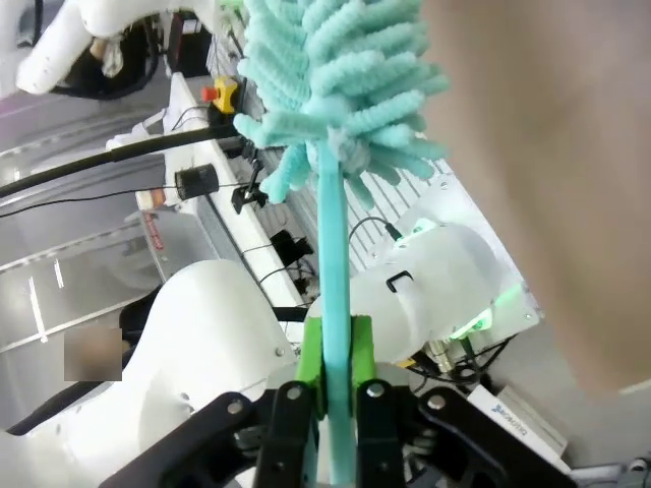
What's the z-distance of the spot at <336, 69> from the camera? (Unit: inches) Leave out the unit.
4.1

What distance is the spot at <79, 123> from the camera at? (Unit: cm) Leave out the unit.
293.0

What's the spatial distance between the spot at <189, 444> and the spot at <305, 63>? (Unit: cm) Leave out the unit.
12.0

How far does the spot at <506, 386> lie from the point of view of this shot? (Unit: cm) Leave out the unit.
132.2

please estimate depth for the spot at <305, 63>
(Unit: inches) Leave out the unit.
4.4

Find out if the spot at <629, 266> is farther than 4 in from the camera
Yes

